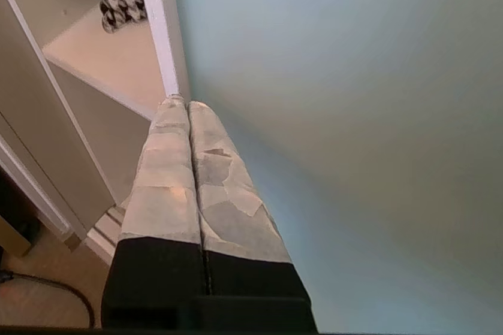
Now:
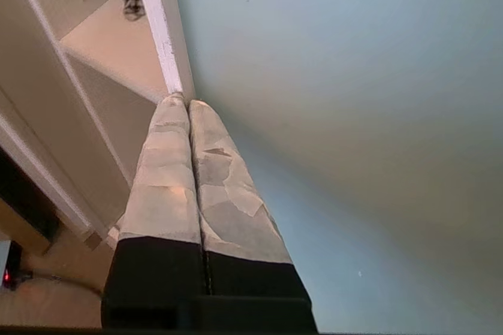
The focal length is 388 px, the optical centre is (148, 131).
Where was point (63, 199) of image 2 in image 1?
[44, 201]
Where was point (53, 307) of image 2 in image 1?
[32, 306]
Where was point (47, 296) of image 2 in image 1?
[27, 296]
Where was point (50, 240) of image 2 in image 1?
[31, 241]
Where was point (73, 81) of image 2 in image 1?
[55, 88]
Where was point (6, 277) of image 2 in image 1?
out of view
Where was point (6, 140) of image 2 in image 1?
out of view
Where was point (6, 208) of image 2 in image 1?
out of view
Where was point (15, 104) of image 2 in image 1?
out of view
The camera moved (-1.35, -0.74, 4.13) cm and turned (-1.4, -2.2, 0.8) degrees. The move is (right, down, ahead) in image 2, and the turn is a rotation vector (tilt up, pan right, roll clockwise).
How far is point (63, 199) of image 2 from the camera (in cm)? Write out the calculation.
Match in image 1: (44, 201)
Lens distortion: small
Corrected for the turn = (44, 201) rotated by (1.4, 2.2, -0.8) degrees = (61, 192)
Disparity in y = 192 - 199 = -7 px, too small to triangulate
Depth ≈ 74.9 cm
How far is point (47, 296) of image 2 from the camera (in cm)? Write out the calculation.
Match in image 1: (27, 296)
Lens distortion: small
Corrected for the turn = (27, 296) rotated by (1.4, 2.2, -0.8) degrees = (46, 285)
Disparity in y = 285 - 296 = -11 px
Pixels from centre = 285 - 131 = 154 px
Depth = (focal length * move down - pixels from centre * move ahead) / disparity = (388 * (-0.74) - 154 * 4.13) / (-11) = (-287.12 - 636.02) / (-11) = -923.14 / (-11) = 83.9 cm
